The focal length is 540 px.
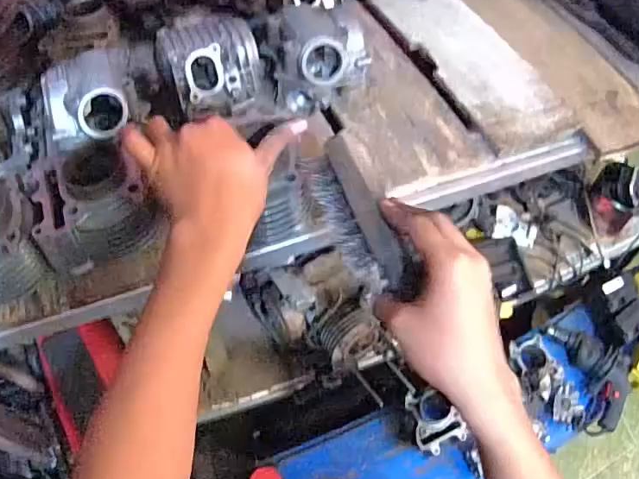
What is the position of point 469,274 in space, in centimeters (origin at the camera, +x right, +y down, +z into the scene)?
(10.4, 2.4, 35.8)

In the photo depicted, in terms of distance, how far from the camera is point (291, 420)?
1.371 metres

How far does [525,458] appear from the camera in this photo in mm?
327

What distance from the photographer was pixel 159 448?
340 mm

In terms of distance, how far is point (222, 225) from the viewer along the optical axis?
15.55 inches

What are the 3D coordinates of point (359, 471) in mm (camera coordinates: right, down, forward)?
(82, 452, 972)

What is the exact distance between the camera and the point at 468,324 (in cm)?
35.1

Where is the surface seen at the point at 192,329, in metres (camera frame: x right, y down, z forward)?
(-0.090, 0.064, 0.370)

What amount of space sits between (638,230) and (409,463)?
84.6 cm

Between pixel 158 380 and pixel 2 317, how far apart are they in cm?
25.5

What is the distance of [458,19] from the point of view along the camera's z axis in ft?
2.568

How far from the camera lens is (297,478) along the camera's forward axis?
0.948m

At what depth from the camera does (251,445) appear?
1348 millimetres

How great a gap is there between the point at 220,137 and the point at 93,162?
167 millimetres

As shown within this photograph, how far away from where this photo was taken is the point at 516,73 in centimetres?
71.3
